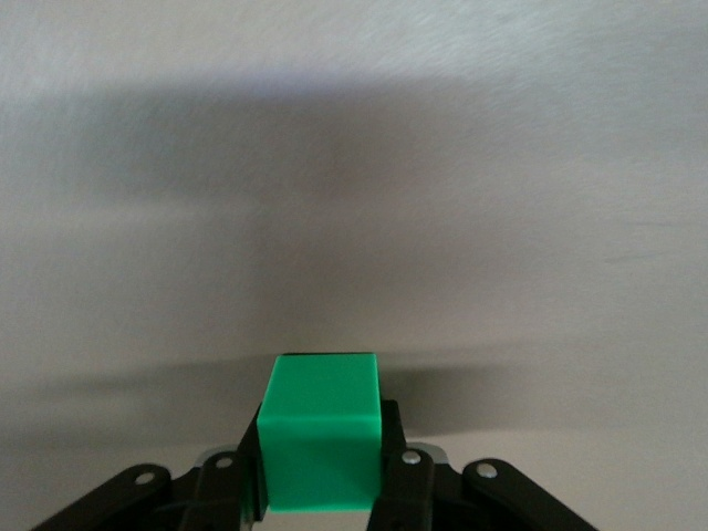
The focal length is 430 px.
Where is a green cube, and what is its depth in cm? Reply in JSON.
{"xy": [321, 431], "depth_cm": 11.5}
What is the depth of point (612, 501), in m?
0.171
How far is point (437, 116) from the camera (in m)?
0.116
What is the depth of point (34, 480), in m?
0.181
